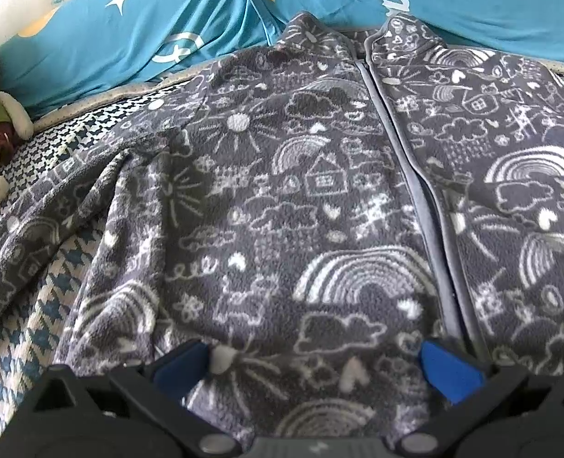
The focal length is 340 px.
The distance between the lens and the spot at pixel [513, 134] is 0.197 m.
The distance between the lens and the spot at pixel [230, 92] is 0.270 m.
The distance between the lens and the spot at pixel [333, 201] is 0.187 m.
